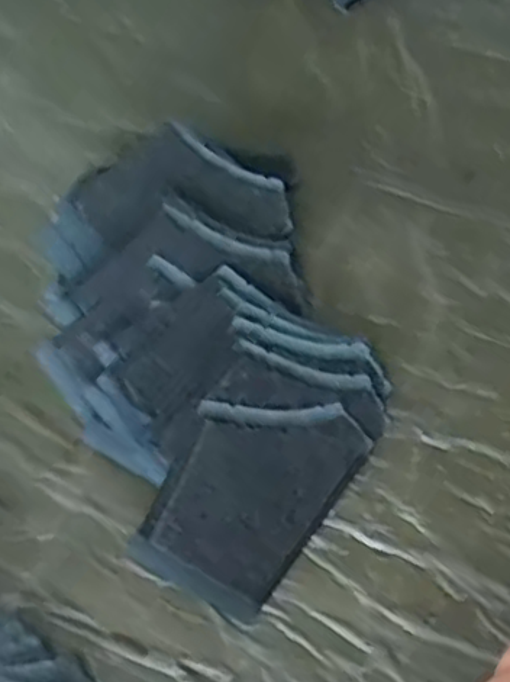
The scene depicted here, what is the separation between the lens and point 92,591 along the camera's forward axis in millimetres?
391

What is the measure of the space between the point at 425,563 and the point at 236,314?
0.145 m

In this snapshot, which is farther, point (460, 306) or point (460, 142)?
point (460, 142)

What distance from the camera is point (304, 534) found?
38.7 cm

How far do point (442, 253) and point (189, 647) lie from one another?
233 millimetres

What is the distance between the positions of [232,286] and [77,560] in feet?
0.483

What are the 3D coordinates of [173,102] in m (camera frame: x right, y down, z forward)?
(-0.049, -0.144, 0.530)

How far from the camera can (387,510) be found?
0.393 meters

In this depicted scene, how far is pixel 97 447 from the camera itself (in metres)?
0.416

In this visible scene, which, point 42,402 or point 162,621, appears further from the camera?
point 42,402

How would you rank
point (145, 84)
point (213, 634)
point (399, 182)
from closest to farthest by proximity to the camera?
point (213, 634), point (399, 182), point (145, 84)

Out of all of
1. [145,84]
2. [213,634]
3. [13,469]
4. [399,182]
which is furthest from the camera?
[145,84]

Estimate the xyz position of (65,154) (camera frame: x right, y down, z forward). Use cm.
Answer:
(-11.1, -10.9, 51.8)

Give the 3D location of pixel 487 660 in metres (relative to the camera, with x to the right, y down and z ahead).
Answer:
(0.096, 0.132, 0.352)

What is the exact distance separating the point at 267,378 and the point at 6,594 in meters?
0.151

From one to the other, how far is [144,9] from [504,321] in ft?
1.029

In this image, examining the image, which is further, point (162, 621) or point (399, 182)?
point (399, 182)

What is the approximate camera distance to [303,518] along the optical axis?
38.9cm

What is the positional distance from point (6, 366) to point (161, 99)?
0.631 ft

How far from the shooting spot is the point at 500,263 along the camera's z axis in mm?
449

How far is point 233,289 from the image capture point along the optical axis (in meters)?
0.427

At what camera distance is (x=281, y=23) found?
54.9 centimetres

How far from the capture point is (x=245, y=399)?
0.404 meters
